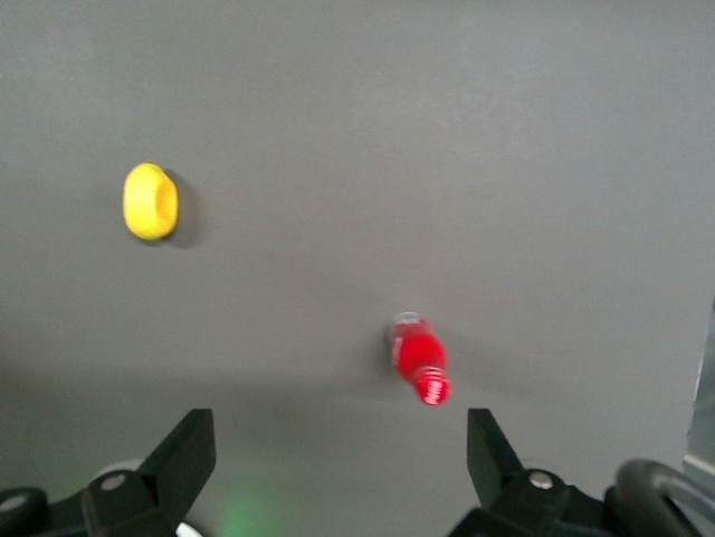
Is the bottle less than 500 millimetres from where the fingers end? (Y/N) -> Y.
